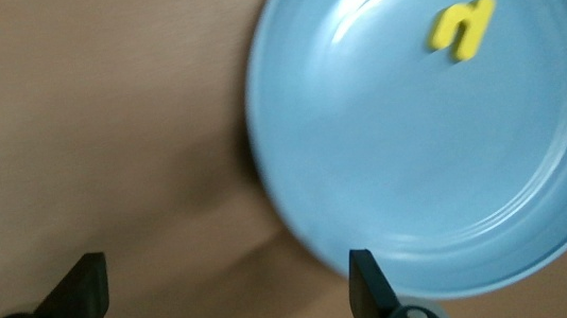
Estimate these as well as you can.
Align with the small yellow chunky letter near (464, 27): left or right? right
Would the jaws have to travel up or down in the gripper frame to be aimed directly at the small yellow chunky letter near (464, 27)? up
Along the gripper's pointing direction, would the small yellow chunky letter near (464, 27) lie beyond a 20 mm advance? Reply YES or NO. YES
